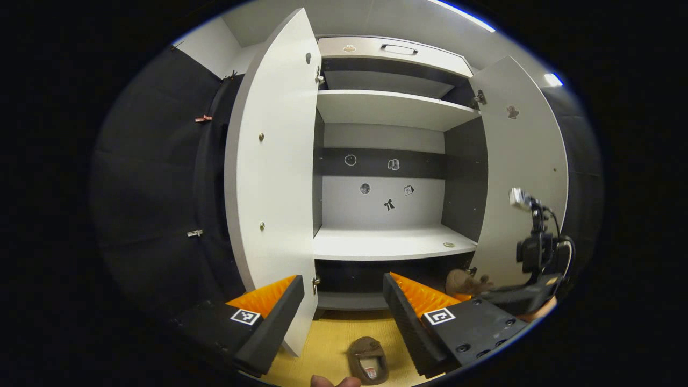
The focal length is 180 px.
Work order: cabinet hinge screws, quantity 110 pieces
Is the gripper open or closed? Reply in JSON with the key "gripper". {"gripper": "open"}
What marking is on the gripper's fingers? Each finger has a square black-and-white marker on it.
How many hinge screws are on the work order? The work order lists 110 pieces.
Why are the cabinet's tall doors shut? They aren't shut; they're open.
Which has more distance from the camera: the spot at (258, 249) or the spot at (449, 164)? spot at (449, 164)
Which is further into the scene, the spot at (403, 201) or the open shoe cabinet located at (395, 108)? spot at (403, 201)
